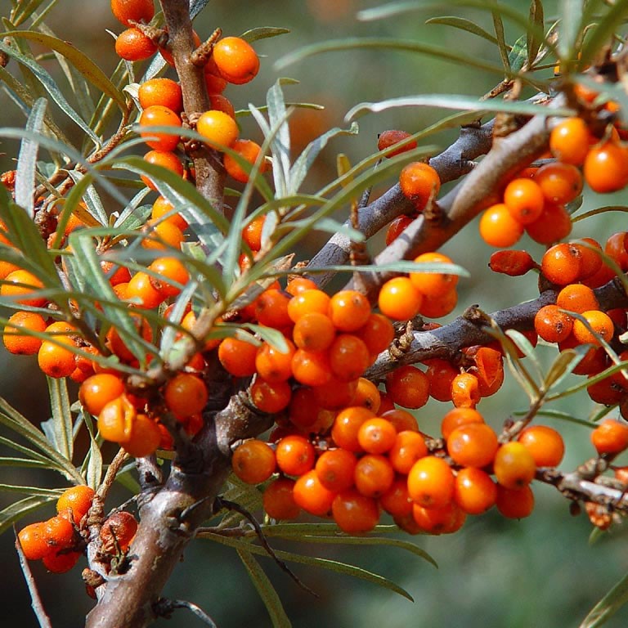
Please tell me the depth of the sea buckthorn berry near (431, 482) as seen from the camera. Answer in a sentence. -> The sea buckthorn berry near (431, 482) sits 18.6 cm from the camera.
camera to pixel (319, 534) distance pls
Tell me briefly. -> The depth at pixel (319, 534) is 24.9 cm.
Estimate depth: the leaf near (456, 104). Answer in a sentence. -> Seen from the camera, the leaf near (456, 104) lies at a depth of 17.9 cm.
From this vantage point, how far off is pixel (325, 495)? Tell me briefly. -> Pixel (325, 495) lies at roughly 19.8 cm from the camera.
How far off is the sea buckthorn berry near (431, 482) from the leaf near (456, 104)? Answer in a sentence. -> The sea buckthorn berry near (431, 482) lies at a distance from the leaf near (456, 104) of about 5.7 cm.
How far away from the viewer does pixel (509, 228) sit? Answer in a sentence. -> In this image, the depth of pixel (509, 228) is roughly 18.7 cm.
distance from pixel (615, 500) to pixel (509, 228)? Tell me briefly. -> Pixel (615, 500) and pixel (509, 228) sit about 4.4 cm from each other.
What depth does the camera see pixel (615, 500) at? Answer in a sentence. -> As far as I can tell, pixel (615, 500) is 18.5 cm from the camera.
